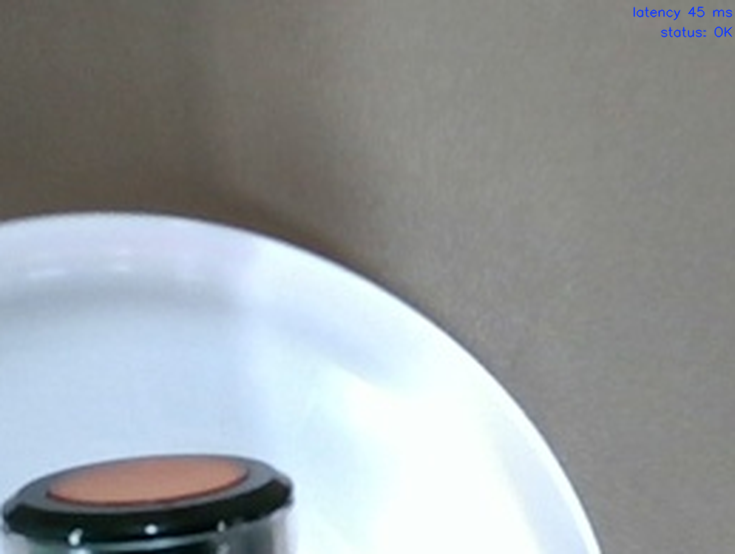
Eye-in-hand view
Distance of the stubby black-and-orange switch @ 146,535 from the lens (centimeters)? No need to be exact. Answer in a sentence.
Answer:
It's 12 centimetres away.
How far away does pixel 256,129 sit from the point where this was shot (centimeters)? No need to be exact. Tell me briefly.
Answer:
21 centimetres or so.
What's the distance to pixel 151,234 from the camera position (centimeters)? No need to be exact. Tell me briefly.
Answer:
Maybe 19 centimetres.
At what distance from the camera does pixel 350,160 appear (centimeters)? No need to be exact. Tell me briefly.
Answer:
Close to 21 centimetres.
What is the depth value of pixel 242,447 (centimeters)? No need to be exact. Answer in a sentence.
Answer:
The camera is 20 centimetres from pixel 242,447.
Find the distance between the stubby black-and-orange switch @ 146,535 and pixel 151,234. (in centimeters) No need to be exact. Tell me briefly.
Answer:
Close to 8 centimetres.
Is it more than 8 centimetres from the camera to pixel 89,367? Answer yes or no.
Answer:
Yes.
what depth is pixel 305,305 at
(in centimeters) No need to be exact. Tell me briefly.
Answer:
20 centimetres or so.
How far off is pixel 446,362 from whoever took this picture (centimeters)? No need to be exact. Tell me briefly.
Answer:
Close to 20 centimetres.
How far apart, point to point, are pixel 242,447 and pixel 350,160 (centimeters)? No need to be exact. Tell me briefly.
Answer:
approx 6 centimetres
